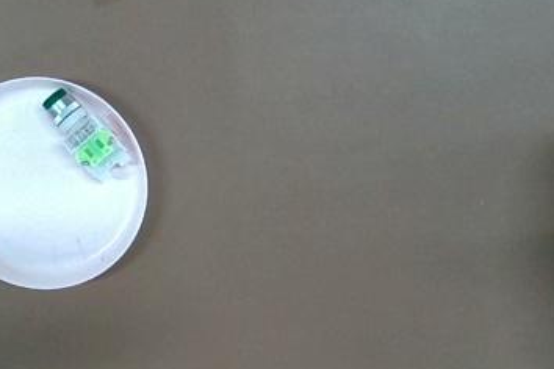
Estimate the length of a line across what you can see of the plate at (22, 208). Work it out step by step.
Real size ≈ 18.6 cm
Opposite edges: (41, 77), (41, 288)
Size in the image = 288 − 77 = 211 px
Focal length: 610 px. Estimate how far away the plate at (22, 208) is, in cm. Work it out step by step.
Depth = focal length × real size / size in the image = 610 × 18.6 / 211 = 53.8 cm
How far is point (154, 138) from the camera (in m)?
0.531
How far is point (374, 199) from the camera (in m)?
0.536
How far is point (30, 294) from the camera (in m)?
0.560
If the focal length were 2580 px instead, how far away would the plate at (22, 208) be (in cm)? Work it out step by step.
Depth = focal length × real size / size in the image = 2580 × 18.6 / 211 = 227.4 cm
